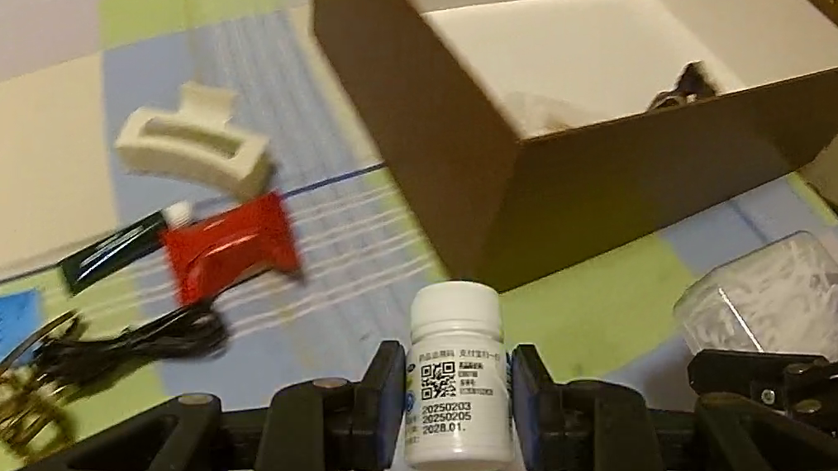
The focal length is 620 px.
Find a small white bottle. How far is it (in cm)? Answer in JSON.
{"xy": [456, 422], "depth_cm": 13.1}
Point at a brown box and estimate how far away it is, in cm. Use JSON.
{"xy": [461, 0], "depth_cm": 47.7}
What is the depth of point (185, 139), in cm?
32.2
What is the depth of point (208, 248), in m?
0.281
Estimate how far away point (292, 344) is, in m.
0.284
